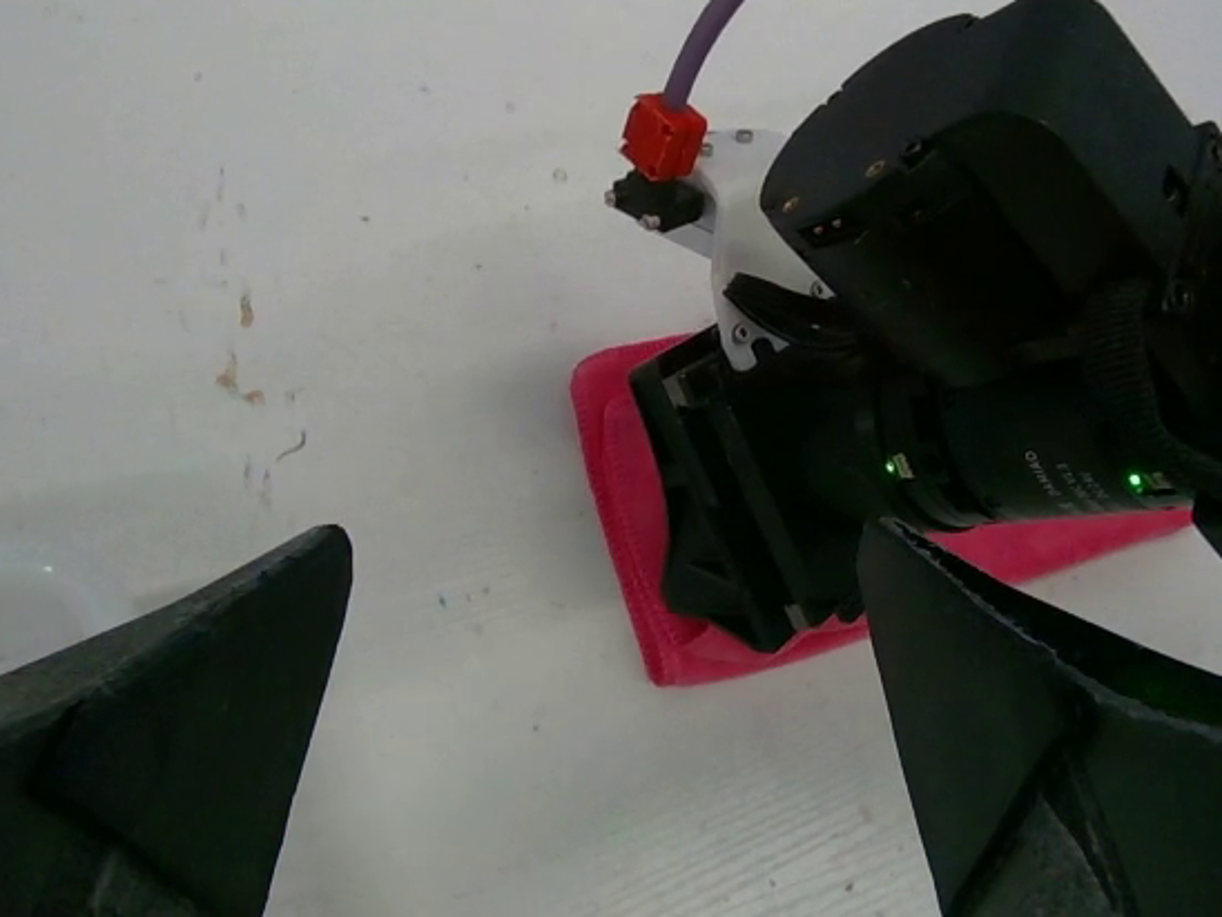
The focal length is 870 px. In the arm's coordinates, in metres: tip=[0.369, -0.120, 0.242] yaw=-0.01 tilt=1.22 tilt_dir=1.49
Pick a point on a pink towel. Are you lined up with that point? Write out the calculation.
Pink towel: pixel (687, 650)
Spot straight below the gripper: (519, 648)
Gap right in the image ≈ 0.066 m
Gap up in the image ≈ -0.001 m
Image right, in the arm's axes = (cos(yaw), sin(yaw)) = (cos(-0.01), sin(-0.01)) = (1.000, -0.010)
Image up, in the arm's axes = (-sin(yaw), cos(yaw)) = (0.010, 1.000)
Move = gap right × image right + gap up × image up = 0.066 × (1.000, -0.010) + (-0.001) × (0.010, 1.000) = (0.066, -0.002) m
Target = tip + move = (0.369, -0.120) + (0.066, -0.002) = (0.435, -0.122) m
Length of the move = √(0.066² + (-0.002)²) = 0.066 m
Lined up (within 0.02 m)? 0.066 ≥ 0.02, so no
